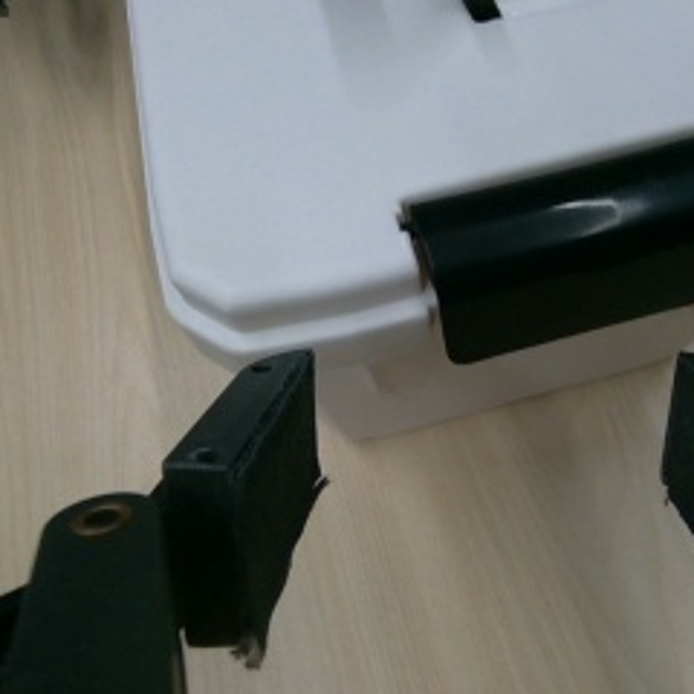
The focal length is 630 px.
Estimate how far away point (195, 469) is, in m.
0.067
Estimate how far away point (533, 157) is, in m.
0.136
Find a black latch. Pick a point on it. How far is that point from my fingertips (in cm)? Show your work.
Where the fingertips would meet: pixel (479, 395), depth ≈ 11.2 cm
Black latch: pixel (568, 253), depth ≈ 13.1 cm
Forward = object depth − fingertip depth = 13.1 − 11.2 = 1.9 cm
Right of the fingertips ≈ 2.0 cm
Down from the fingertips ≈ -2.8 cm
Distance = √(forward² + right² + down²) = √(1.9² + 2.0² + (-2.8)²) = 3.9 cm
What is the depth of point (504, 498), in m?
0.253
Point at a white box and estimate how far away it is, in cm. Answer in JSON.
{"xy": [333, 108], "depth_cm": 14.4}
